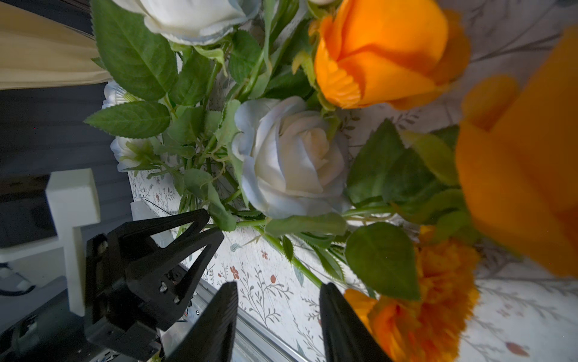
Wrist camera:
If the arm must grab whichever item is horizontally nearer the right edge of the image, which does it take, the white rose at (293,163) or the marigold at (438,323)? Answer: the marigold
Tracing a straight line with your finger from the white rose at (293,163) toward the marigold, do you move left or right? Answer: right
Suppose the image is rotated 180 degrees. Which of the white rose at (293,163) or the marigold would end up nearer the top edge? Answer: the marigold
